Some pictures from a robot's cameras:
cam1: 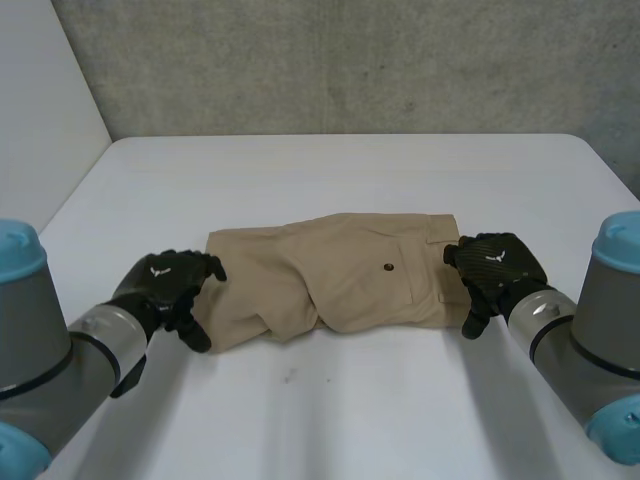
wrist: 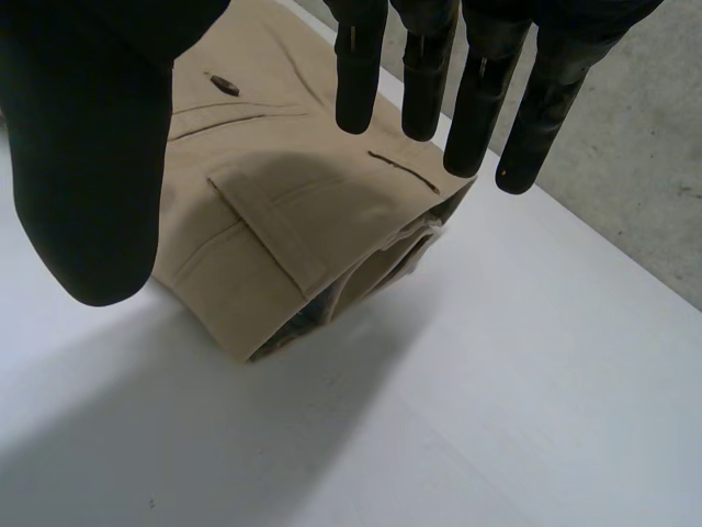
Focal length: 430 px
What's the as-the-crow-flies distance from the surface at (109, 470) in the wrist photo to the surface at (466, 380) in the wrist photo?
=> approx. 16.6cm
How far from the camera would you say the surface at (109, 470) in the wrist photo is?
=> approx. 12.7cm
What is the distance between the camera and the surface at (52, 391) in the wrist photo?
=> approx. 13.4cm
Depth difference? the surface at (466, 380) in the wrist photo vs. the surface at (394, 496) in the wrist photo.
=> approx. 6.4cm
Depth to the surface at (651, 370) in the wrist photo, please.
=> approx. 35.5cm
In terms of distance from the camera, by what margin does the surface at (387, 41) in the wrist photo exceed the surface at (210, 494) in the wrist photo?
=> approx. 55.5cm
